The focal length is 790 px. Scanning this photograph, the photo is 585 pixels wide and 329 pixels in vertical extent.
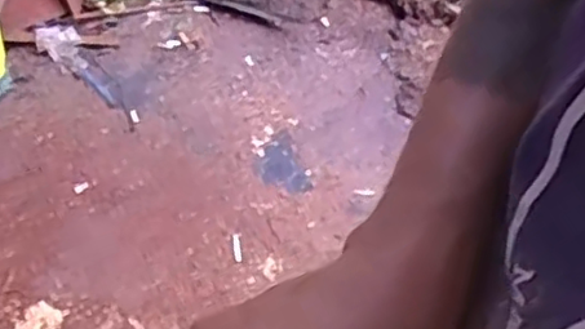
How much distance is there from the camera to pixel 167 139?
4.873 ft

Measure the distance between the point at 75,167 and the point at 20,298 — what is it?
276 millimetres

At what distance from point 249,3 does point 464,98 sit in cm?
147.0

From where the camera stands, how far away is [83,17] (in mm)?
1645

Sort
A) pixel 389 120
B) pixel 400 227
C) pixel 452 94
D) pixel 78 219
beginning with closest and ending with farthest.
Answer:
1. pixel 400 227
2. pixel 452 94
3. pixel 78 219
4. pixel 389 120

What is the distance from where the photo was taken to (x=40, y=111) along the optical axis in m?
1.514

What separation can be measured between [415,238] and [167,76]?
1305 millimetres

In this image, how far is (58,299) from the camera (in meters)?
1.278

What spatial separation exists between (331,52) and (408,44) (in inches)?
6.85

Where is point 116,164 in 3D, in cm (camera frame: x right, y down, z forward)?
(-32.4, 0.0, 143.8)

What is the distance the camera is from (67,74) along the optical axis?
1.580 metres

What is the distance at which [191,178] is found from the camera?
1440mm

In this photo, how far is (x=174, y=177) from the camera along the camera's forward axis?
1.434 meters

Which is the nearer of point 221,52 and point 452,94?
point 452,94

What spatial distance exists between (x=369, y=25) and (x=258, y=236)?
2.110ft

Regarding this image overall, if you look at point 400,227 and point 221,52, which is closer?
point 400,227

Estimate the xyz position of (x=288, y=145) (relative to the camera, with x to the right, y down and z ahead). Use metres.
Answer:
(-0.008, -0.038, 1.529)

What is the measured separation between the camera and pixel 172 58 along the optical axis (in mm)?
1621

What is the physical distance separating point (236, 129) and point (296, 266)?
30.5cm

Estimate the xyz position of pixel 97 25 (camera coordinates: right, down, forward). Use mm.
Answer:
(-414, -296, 1643)

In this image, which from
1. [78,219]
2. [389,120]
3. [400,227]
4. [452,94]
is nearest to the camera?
[400,227]

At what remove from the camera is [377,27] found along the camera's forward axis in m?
1.795

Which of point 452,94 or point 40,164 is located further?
point 40,164
